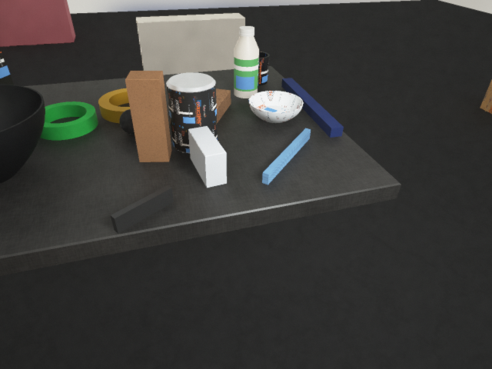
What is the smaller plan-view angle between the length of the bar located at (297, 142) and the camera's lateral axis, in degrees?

60

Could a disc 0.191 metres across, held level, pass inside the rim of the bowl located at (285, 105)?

Nope

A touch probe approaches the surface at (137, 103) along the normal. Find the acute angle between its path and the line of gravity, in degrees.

90

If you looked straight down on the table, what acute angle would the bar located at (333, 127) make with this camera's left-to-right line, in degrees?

75

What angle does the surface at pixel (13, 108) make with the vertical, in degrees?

25

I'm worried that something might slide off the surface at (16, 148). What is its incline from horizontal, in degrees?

65

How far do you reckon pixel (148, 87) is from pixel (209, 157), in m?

0.127

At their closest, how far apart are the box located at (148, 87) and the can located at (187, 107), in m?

0.005

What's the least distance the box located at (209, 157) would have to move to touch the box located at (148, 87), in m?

0.032

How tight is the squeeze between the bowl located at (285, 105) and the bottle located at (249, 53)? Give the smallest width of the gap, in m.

0.051

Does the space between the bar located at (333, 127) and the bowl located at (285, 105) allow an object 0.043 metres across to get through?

Nope

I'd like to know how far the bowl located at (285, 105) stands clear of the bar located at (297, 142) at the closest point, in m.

0.043

